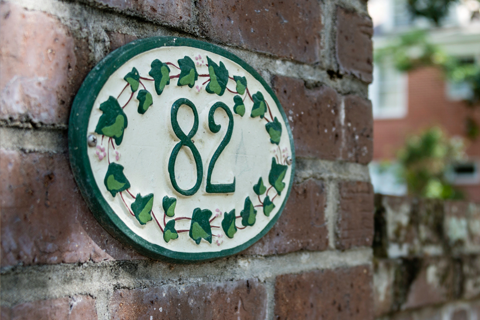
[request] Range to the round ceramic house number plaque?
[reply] 61.6 centimetres.
